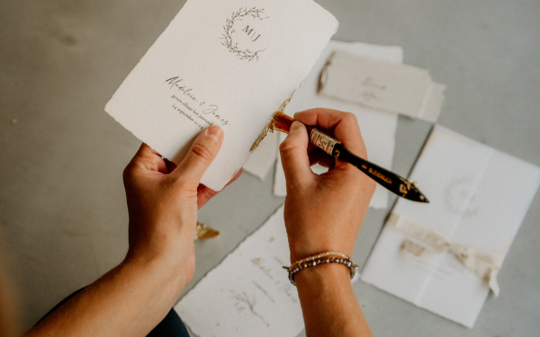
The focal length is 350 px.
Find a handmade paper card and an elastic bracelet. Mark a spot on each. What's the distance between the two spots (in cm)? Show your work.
Handmade paper card: at (367, 118), depth ≈ 41.3 cm
Elastic bracelet: at (321, 261), depth ≈ 26.6 cm
Offset across the image ≈ 14.9 cm
Depth offset = 41.3 - 26.6 = 14.7 cm
Total distance = sqrt(offset across the image^2 + depth offset^2) = sqrt(14.9^2 + 14.7^2) = 20.9 cm
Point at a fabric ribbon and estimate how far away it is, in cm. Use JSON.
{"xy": [442, 244], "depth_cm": 40.2}
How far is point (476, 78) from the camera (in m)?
0.41
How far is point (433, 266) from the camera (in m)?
0.40
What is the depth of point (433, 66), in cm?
41.2
